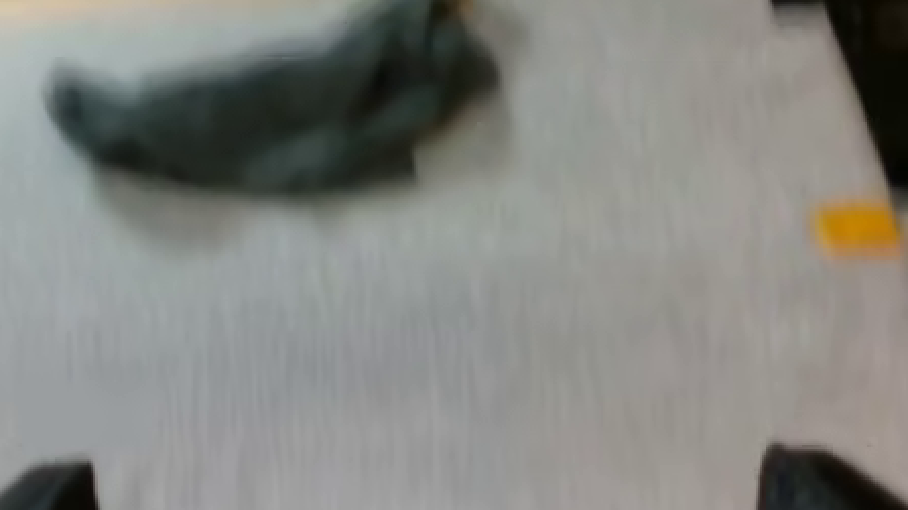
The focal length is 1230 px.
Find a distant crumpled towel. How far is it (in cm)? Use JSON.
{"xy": [285, 110], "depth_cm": 65.3}
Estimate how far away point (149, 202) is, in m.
0.634
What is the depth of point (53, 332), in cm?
56.0
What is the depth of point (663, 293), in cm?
54.9
